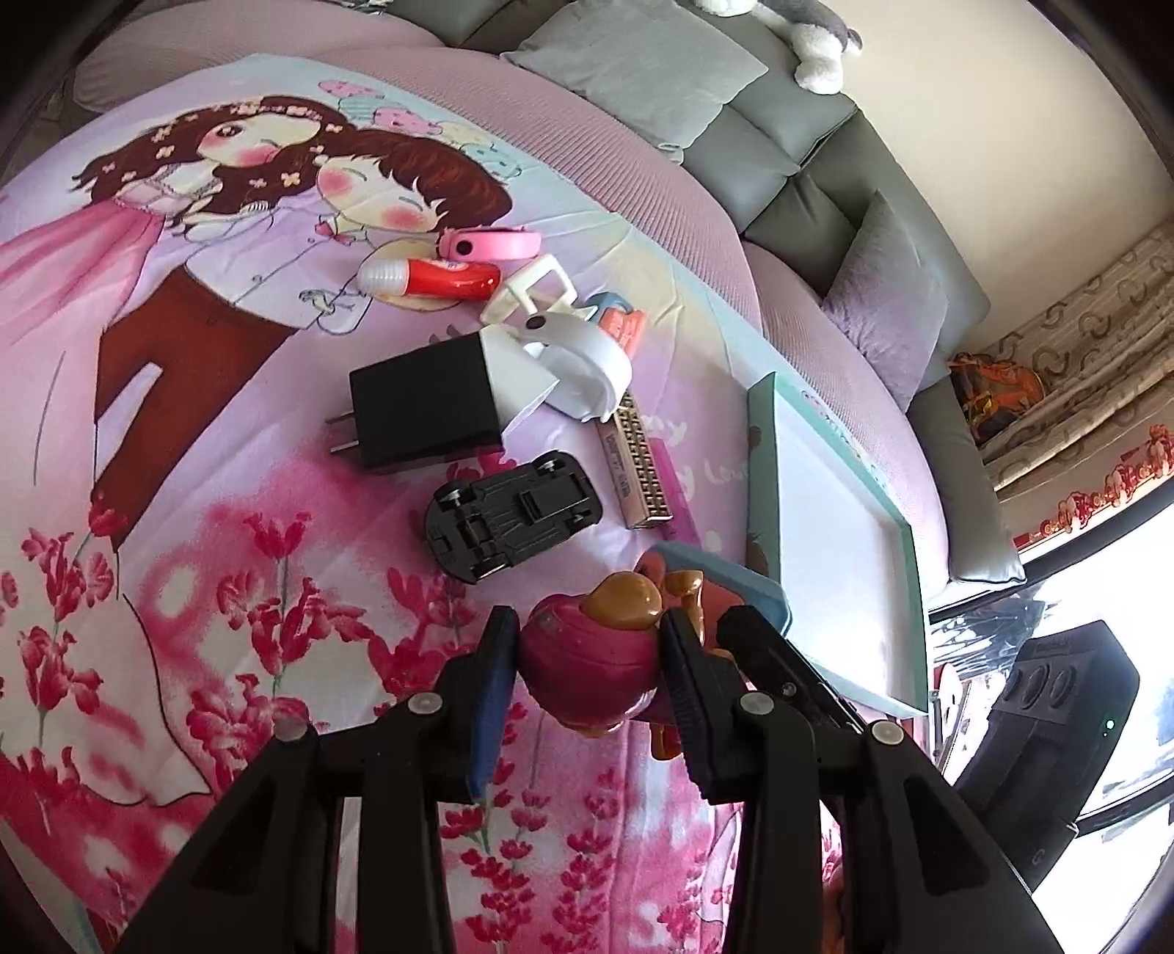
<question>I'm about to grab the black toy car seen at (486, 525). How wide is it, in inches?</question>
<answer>Around 1.3 in.</answer>
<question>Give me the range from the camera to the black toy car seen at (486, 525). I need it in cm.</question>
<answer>Around 15.5 cm.</answer>
